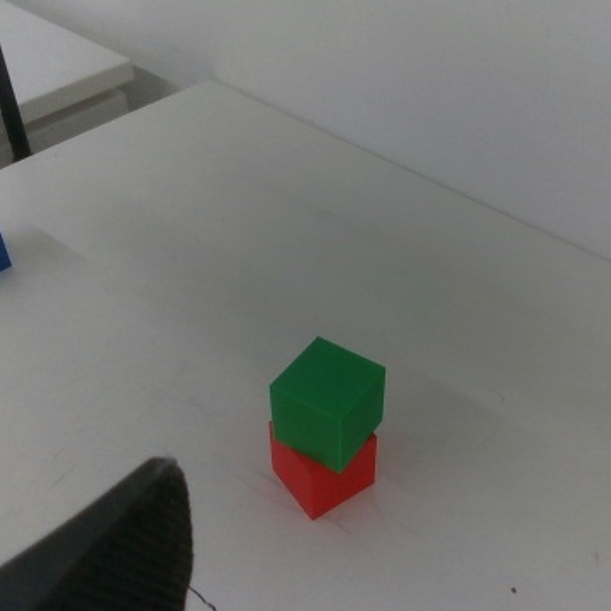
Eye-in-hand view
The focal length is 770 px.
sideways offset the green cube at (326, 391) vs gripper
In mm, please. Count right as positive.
-40

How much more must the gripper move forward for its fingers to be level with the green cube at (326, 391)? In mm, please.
302

